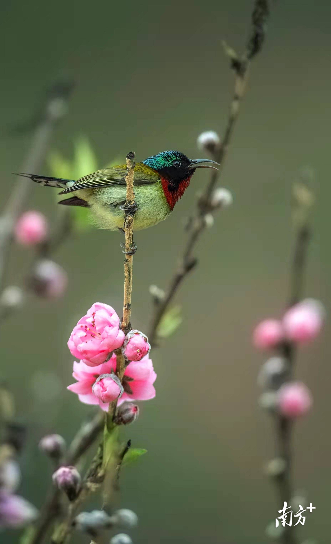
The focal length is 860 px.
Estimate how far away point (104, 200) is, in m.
0.461
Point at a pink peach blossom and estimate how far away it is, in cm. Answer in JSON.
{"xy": [130, 382], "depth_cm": 39.1}
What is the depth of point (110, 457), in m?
0.381
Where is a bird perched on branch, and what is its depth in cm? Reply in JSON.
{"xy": [147, 190], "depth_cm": 46.1}
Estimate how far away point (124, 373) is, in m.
0.383
